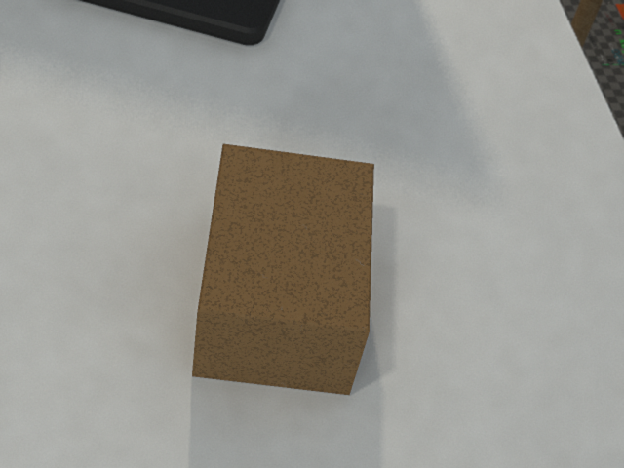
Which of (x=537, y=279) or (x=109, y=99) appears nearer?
(x=537, y=279)

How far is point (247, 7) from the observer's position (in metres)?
0.566

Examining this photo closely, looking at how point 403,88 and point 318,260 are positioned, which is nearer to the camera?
point 318,260

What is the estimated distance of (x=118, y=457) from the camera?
16.23 inches

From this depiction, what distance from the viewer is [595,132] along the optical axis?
1.835 feet

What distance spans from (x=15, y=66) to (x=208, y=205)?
128 mm

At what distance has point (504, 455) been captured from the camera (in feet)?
1.426

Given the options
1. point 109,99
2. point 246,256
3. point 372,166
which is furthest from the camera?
point 109,99

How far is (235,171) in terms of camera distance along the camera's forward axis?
0.445 metres

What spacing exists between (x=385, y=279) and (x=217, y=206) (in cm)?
9.2

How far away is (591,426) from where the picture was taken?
448 millimetres

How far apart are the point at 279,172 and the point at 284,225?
1.12 inches

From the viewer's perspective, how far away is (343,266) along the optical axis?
0.421 m

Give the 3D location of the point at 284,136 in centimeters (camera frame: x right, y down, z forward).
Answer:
(-1.4, -4.8, 52.8)

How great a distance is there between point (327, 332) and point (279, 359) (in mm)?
28

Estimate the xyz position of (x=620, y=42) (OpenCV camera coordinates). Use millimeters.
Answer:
(541, -336, 1881)

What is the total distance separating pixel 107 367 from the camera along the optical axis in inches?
17.16
